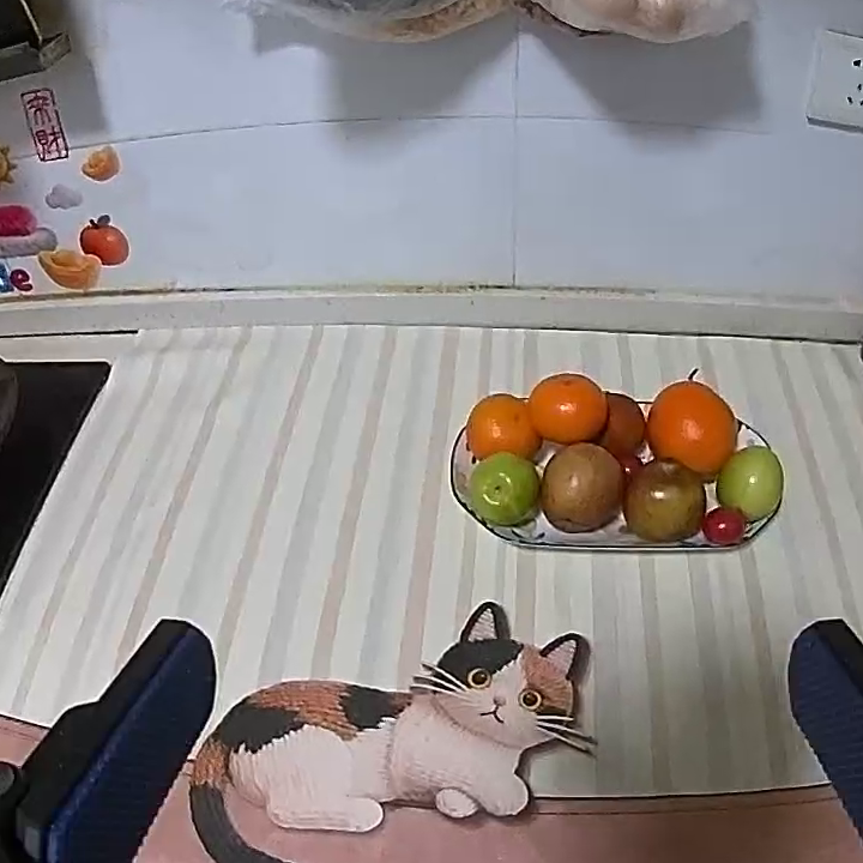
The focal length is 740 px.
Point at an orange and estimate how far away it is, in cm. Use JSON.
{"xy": [688, 424], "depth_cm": 56.5}
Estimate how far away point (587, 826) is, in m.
0.413
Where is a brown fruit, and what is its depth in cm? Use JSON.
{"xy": [583, 478], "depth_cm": 53.1}
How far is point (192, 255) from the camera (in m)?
0.712
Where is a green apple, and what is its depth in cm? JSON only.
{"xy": [502, 489], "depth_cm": 53.3}
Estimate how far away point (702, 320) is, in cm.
74.5
